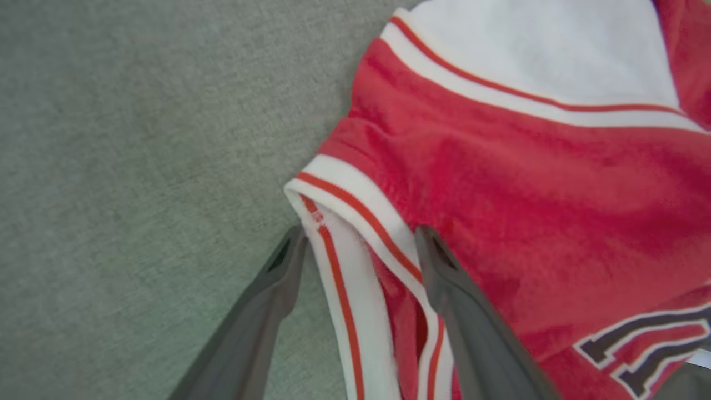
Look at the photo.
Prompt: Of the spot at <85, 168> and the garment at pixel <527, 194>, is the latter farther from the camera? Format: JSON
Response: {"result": true}

